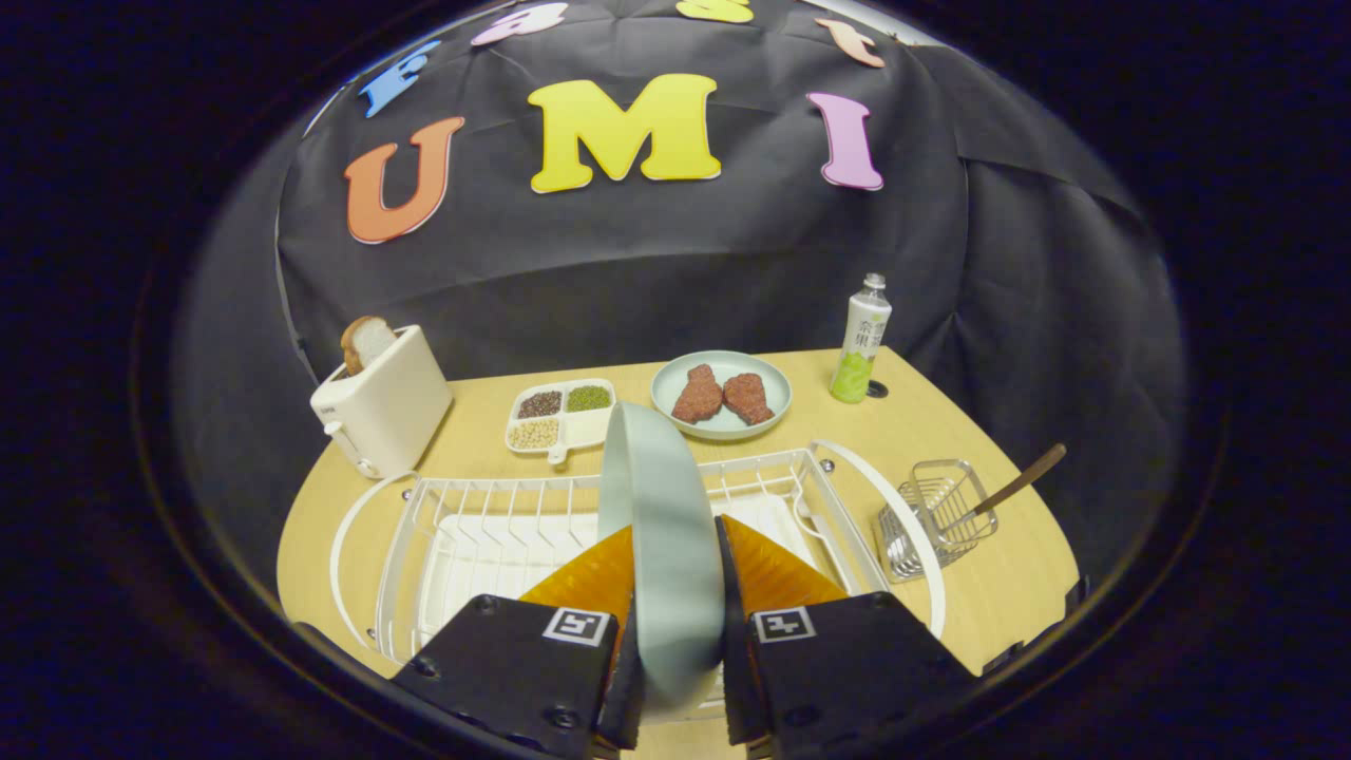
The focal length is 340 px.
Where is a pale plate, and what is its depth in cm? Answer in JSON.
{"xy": [724, 429], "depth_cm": 39.8}
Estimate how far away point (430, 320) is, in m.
0.567
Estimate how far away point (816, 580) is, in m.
0.084
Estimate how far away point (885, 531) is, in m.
0.252
